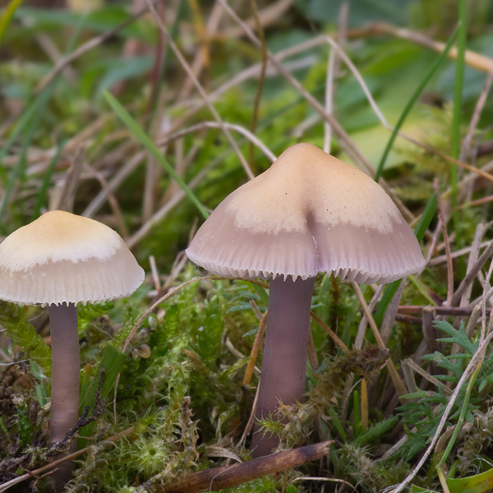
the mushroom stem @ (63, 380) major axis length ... 1 in.
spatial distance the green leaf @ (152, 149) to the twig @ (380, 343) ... 2 in.
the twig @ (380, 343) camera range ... 5 in.
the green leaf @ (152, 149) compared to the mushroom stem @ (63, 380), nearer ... The mushroom stem.
